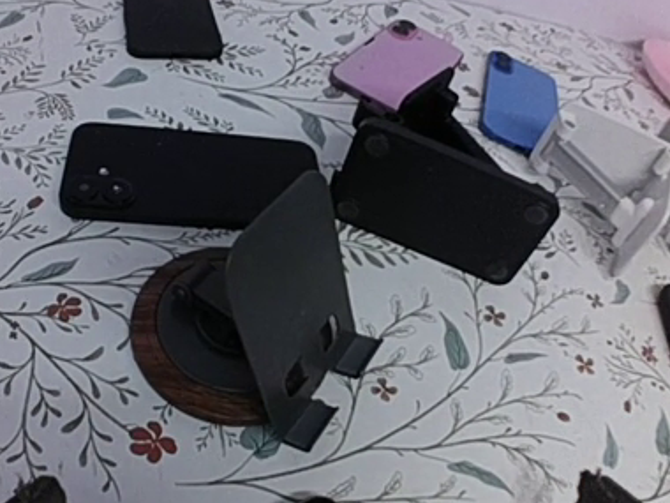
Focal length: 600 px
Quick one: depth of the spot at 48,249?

274 millimeters from the camera.

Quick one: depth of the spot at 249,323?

209 millimeters from the camera.

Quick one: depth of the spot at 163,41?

402 millimeters from the camera.

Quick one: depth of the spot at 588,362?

326 millimeters from the camera.

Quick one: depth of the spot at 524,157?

442 millimeters from the camera.

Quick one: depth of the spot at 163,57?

397 millimeters from the camera.

